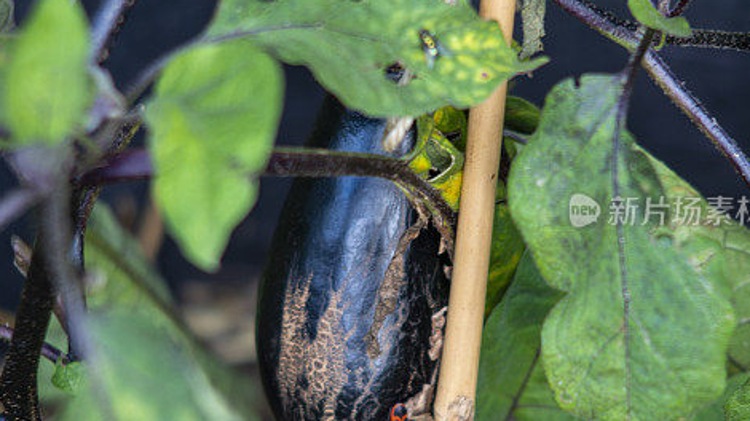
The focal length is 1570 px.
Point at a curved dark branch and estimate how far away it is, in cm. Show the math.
Position in the image: (305, 171)
Edge pixels: (91, 168), (439, 193)
Apparent span = √((439 − 91)² + (193 − 168)²) = 349 px
Physical span ≈ 9.6 cm
Distance = focal length × physical span ÷ apparent span = 1570 × 9.6 ÷ 349 = 43.2 cm
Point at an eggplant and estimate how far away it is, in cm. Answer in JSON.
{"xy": [347, 311], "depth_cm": 50.2}
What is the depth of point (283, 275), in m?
0.518
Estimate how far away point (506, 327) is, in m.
0.568
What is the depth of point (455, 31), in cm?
43.5
